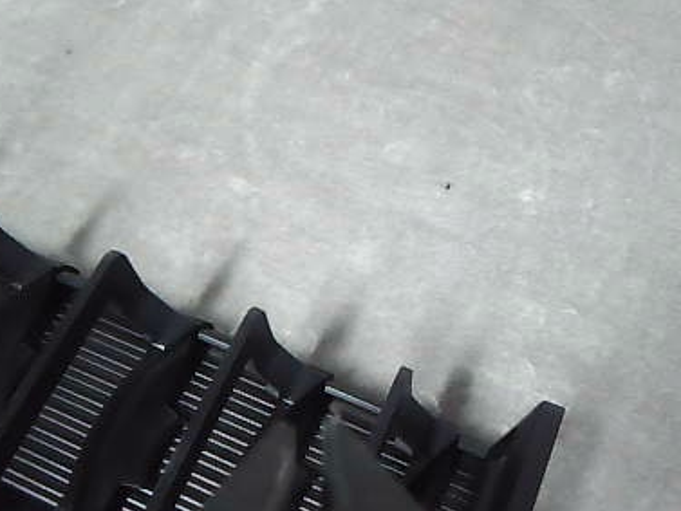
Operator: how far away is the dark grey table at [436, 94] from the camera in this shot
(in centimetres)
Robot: Around 43.3 cm.
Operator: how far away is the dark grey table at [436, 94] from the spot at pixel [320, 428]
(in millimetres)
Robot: I get 191 mm.
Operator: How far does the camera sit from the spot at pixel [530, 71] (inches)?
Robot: Close to 17.3 in.
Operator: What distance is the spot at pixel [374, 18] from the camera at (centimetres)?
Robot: 45.9 cm or so.
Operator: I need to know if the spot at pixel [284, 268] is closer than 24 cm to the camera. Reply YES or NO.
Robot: NO
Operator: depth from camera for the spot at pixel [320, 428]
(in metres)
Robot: Around 0.346 m.
